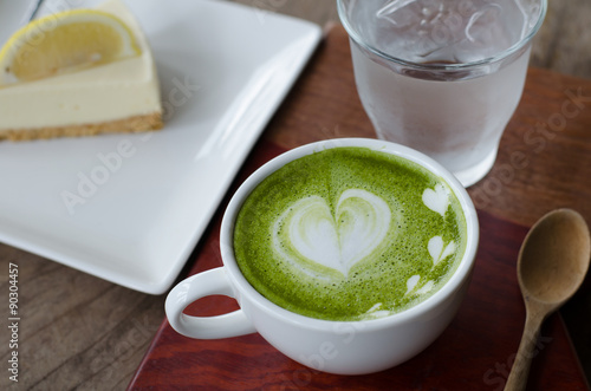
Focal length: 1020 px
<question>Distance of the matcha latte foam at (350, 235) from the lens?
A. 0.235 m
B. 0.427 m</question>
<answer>B</answer>
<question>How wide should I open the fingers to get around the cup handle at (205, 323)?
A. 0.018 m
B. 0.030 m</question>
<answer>B</answer>
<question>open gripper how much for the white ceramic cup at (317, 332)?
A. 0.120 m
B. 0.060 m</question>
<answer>A</answer>
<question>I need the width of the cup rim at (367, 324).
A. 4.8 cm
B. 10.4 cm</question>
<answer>B</answer>
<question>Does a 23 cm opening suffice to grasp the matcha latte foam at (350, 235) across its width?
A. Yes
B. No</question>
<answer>A</answer>
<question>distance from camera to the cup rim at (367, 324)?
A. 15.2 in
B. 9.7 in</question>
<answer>A</answer>
